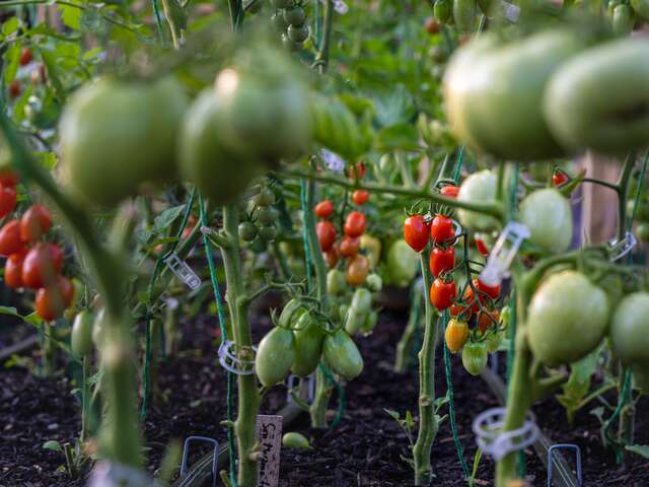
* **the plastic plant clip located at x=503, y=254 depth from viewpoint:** 73.5 centimeters
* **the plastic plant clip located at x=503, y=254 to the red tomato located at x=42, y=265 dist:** 31.9 centimeters
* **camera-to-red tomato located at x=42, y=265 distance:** 78.9 centimeters
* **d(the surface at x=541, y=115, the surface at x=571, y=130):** 2.6 centimeters
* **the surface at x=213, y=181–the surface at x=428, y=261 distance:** 45.7 centimeters
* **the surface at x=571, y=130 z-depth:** 60.2 centimeters
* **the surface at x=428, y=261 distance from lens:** 105.8 centimeters
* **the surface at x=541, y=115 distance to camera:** 62.3 centimeters
